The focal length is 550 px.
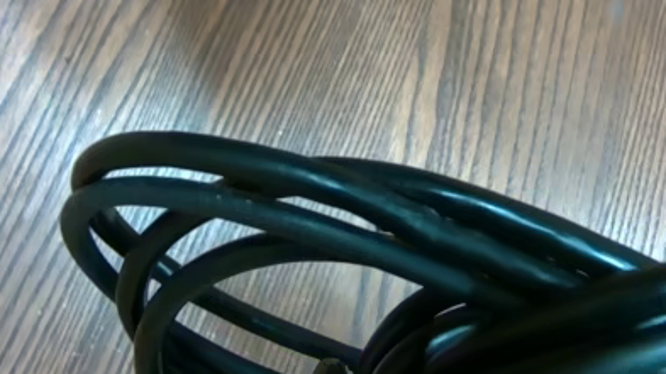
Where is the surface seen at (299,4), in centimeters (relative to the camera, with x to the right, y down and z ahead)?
(-1.5, -8.6, 26.3)

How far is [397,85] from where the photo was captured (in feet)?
0.87

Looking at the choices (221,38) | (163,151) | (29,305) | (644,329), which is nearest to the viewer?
(644,329)

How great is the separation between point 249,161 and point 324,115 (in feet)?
0.56

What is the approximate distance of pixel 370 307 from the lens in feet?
0.81

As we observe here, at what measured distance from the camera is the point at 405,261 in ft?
0.28

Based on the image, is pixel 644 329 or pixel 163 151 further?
pixel 163 151

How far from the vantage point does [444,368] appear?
84 millimetres

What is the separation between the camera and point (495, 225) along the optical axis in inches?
3.28

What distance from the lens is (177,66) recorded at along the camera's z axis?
9.92 inches

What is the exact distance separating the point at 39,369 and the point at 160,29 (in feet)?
0.49

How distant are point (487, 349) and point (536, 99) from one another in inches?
8.64

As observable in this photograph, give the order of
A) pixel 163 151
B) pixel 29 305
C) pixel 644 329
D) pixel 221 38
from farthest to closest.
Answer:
pixel 221 38
pixel 29 305
pixel 163 151
pixel 644 329

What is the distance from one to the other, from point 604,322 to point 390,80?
20.3cm

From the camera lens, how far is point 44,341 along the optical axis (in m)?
0.23

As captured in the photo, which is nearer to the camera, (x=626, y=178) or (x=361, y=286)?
(x=361, y=286)

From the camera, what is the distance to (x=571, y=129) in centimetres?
27.3

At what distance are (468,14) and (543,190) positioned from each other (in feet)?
0.32

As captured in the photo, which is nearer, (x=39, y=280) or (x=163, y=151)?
(x=163, y=151)

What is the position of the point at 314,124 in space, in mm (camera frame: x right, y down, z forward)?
(-8, -29, 256)

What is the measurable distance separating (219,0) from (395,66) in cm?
8.6

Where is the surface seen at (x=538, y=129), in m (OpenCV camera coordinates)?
(0.104, -0.029, 0.271)

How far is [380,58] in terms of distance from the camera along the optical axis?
0.27 metres
